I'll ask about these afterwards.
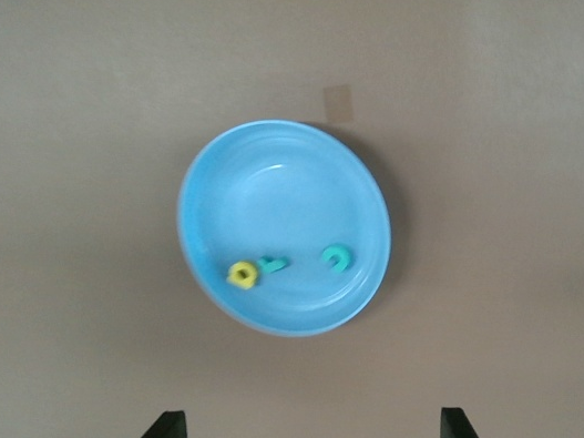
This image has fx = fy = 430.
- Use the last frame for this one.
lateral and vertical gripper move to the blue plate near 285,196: Left: 4.3 cm, up: 9.6 cm
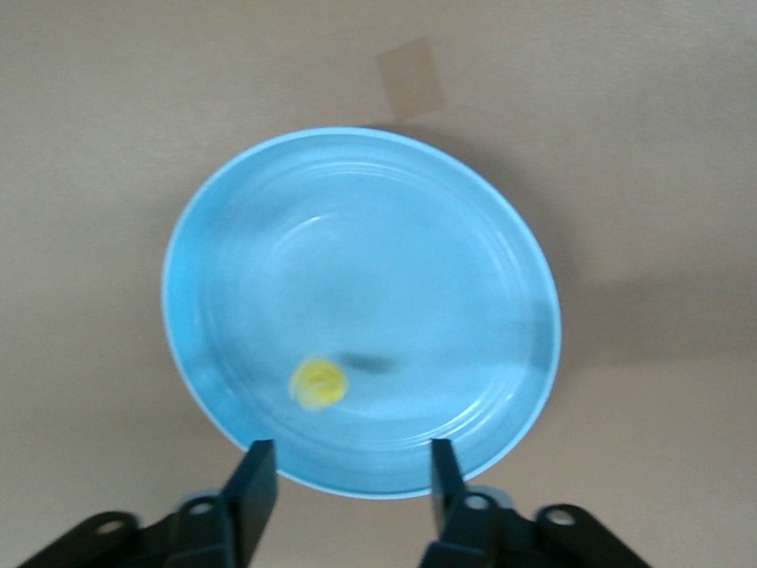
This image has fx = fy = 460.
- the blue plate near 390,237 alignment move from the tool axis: Right: 1.4 cm, up: 8.2 cm
